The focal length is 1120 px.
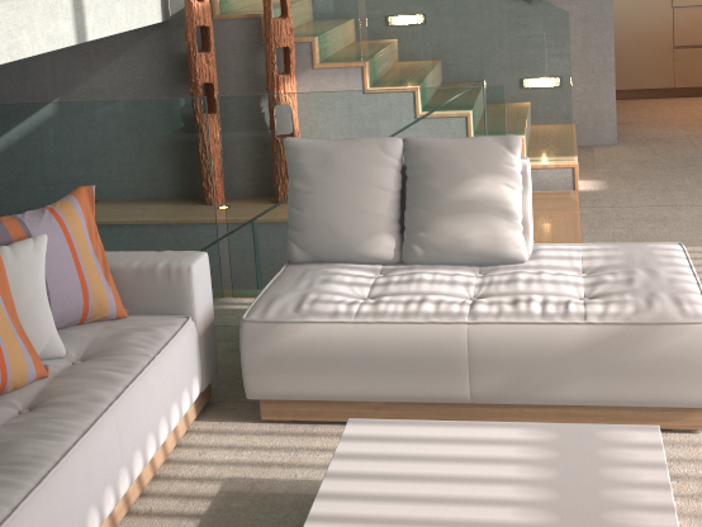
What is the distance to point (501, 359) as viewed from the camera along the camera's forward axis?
377cm

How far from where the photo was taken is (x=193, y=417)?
4067mm

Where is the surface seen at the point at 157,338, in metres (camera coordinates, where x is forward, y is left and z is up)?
(3.77, 0.64, -0.25)

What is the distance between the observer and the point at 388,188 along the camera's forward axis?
4.40 m

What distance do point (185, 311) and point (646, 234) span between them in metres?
2.94

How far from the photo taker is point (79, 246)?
12.7 ft

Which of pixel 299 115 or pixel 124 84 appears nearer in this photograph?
pixel 299 115

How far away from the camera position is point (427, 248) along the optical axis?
4.37 meters

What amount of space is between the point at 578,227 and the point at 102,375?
344 centimetres

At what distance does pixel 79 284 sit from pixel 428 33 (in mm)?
3748

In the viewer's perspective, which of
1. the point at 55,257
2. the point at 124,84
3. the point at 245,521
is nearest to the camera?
the point at 245,521

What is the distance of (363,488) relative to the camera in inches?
120

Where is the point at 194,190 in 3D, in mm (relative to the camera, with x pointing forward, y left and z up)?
(5289, 741, 344)

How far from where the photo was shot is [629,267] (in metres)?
4.19

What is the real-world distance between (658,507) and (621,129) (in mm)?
6332

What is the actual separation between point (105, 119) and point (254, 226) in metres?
0.87

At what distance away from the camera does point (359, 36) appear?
23.1 ft

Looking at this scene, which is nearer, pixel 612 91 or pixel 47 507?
pixel 47 507

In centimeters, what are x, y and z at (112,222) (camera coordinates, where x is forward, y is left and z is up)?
(541, 115, 20)

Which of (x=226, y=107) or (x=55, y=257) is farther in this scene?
(x=226, y=107)

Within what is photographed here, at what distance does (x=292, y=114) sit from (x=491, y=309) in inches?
66.3

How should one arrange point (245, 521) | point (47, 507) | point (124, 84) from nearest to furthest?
point (47, 507), point (245, 521), point (124, 84)

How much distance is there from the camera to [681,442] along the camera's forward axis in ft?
12.2
